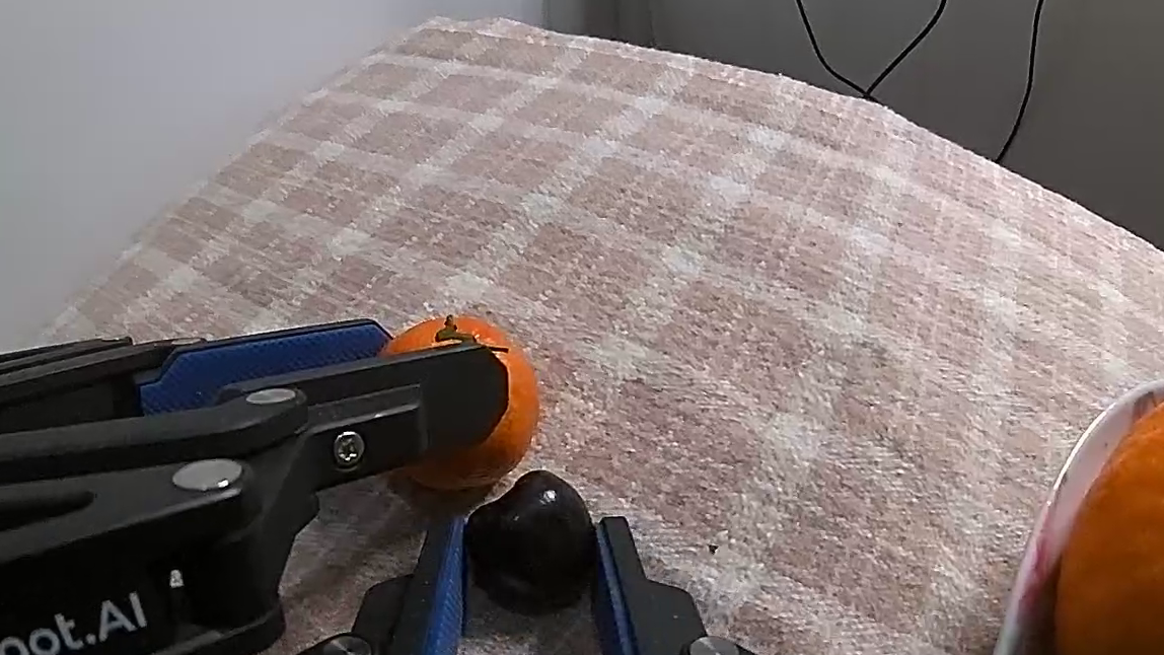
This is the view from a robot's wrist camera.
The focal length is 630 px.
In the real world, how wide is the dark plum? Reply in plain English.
Measured across, the dark plum comes to 2.5 cm.
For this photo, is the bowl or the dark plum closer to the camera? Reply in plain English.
Comparing how far the bowl and the dark plum are from the camera, the nearer is the bowl.
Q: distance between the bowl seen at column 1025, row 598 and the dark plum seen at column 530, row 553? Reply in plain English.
In the real scene, the bowl and the dark plum are separated by 8.9 cm, point to point.
